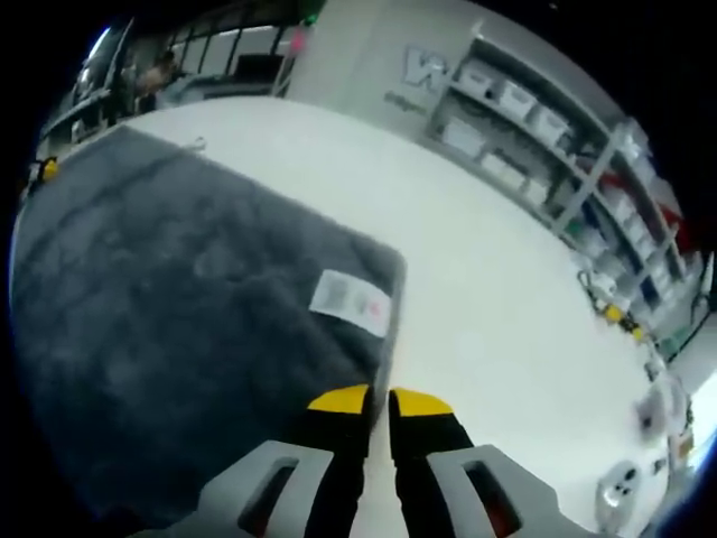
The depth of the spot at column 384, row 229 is 0.25 m.
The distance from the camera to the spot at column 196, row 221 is 0.15 m.
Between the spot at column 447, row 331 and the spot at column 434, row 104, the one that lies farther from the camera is the spot at column 434, row 104.
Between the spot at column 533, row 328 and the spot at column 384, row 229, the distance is 0.21 m.
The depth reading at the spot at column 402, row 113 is 2.05 m.
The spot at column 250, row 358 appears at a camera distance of 0.11 m.
